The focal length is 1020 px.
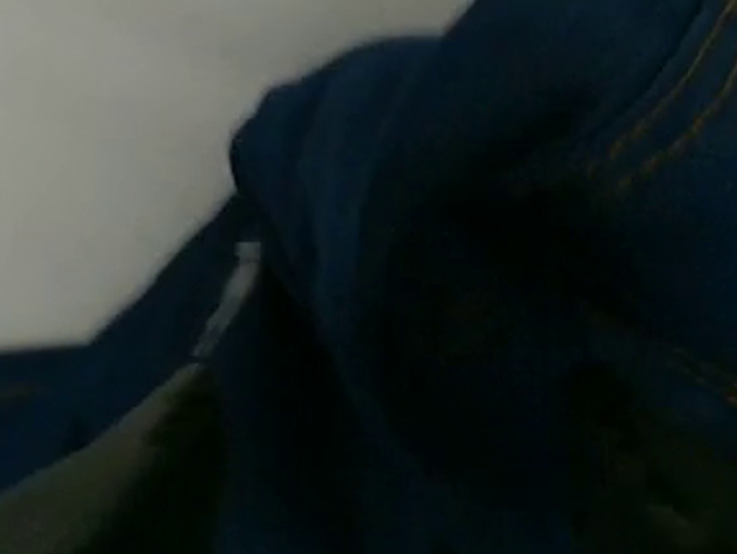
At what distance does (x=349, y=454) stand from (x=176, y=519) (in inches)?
6.37

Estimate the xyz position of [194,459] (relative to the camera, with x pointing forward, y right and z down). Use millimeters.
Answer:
(131, -22, 23)

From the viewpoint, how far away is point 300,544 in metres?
0.280

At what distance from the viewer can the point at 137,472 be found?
0.104 metres

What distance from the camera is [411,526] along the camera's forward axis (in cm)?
27.7

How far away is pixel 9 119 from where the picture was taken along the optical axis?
0.310m

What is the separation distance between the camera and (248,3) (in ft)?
0.957

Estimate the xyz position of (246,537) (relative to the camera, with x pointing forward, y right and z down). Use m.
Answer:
(0.282, -0.033, 0.071)

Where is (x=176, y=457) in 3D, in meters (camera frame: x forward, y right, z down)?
(0.120, -0.022, 0.021)

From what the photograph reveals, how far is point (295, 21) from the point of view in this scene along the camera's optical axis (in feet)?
0.948

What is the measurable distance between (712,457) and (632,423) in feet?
0.041

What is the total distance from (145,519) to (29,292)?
223 millimetres

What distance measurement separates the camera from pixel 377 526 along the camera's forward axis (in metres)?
0.281

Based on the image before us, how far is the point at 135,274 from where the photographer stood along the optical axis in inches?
11.97

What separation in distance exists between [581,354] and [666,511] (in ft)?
0.525

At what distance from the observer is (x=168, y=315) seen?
298mm

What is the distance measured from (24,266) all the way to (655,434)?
0.243 meters
